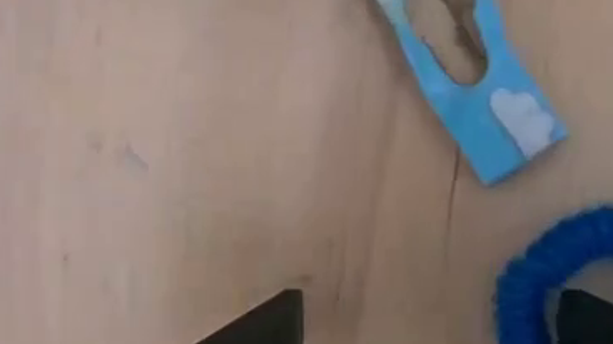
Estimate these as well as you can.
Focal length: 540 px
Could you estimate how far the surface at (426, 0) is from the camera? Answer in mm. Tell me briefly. About 107mm from the camera.
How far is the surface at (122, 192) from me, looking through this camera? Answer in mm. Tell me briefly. Estimated at 117mm.
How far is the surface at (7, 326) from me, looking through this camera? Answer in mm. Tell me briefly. The surface at (7, 326) sits about 121mm away.
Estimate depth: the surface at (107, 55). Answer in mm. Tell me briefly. Looks like 117mm.
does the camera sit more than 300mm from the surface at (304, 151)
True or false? False
